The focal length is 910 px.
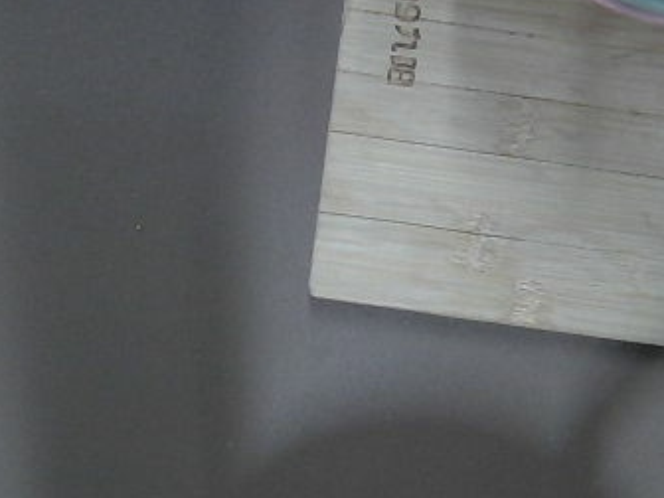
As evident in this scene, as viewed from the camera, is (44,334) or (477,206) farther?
(44,334)

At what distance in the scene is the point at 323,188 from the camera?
1.134 feet

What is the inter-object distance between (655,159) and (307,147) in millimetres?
131

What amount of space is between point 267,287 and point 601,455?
0.152m

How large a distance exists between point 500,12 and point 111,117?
0.153m

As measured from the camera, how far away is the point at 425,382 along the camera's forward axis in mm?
366

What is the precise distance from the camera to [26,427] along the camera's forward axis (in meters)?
0.380

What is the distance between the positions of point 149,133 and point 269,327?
0.089 meters

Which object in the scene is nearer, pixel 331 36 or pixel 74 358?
pixel 331 36

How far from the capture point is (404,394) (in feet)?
1.206

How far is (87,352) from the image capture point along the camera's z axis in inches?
14.70

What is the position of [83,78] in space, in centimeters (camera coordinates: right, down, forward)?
(-9.5, -6.6, 35.7)

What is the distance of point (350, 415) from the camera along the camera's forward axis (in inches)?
14.57

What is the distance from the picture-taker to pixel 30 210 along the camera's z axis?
36.7 cm

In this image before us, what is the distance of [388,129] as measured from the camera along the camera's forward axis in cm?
34.0

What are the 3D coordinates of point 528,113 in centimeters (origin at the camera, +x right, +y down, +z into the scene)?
(7.3, -5.0, 33.7)

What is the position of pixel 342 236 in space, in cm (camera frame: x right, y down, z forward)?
(0.4, -0.5, 34.8)

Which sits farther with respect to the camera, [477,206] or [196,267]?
[196,267]

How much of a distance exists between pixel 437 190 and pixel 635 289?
0.278ft

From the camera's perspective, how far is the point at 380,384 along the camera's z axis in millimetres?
368

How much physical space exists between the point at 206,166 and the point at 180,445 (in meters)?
0.115
